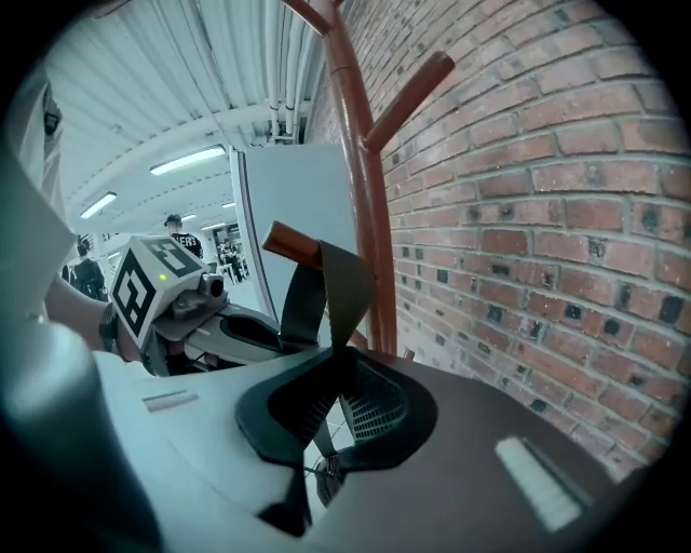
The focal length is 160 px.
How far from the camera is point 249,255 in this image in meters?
0.62

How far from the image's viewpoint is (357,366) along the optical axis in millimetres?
92

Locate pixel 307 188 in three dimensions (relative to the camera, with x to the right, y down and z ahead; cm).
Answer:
(-16.6, -35.8, 63.8)

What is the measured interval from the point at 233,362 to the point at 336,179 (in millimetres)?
750

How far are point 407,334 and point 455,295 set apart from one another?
365mm

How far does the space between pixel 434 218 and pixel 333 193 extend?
445mm

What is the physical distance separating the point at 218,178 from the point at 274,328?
4521 millimetres

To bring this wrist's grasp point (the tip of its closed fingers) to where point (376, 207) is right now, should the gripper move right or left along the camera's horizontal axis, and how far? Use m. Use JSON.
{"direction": "right", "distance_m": 0.031}

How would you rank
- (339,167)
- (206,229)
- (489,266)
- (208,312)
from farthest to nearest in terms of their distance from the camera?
(206,229)
(339,167)
(489,266)
(208,312)

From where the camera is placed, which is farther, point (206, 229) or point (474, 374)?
point (206, 229)

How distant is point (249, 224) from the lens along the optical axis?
23.36 inches

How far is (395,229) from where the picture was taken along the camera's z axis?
63.5 centimetres

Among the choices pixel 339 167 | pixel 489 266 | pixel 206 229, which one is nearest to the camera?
pixel 489 266

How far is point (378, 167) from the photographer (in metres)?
0.12

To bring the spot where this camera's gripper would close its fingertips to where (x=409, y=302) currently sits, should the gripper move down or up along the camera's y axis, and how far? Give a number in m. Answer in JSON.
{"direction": "down", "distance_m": 0.075}

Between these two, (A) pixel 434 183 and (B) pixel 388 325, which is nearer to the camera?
(B) pixel 388 325

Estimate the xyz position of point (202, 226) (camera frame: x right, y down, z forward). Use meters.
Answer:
(-4.264, -1.372, 3.801)

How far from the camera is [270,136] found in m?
2.02

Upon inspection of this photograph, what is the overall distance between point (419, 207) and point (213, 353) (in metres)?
0.58

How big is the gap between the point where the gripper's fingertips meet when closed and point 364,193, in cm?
11.8

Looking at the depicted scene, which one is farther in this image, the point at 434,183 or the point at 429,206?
the point at 429,206

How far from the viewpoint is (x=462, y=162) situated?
0.965 feet

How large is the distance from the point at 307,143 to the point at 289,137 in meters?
0.26

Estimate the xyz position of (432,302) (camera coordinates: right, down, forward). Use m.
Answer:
(0.300, 0.106, 0.523)

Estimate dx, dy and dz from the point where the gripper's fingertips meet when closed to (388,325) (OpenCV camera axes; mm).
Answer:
(45, -4, 36)

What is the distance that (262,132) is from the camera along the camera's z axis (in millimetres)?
1925

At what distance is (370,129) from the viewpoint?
103 millimetres
